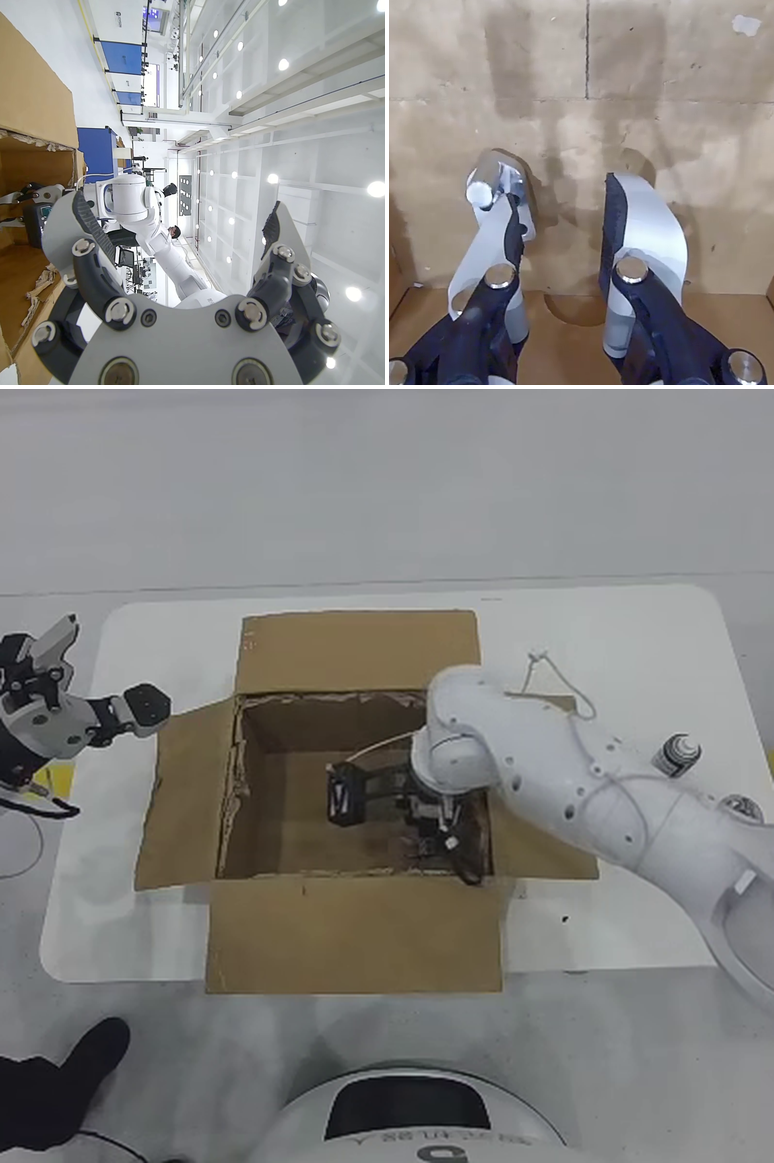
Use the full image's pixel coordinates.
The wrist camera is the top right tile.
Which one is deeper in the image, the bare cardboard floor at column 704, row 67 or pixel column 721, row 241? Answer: pixel column 721, row 241
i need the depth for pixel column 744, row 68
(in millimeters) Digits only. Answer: 128
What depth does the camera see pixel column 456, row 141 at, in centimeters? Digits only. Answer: 14.9
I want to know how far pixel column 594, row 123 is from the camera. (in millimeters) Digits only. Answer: 142
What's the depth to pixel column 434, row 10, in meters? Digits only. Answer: 0.122
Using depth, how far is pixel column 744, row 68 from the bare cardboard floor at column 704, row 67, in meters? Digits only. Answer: 0.016
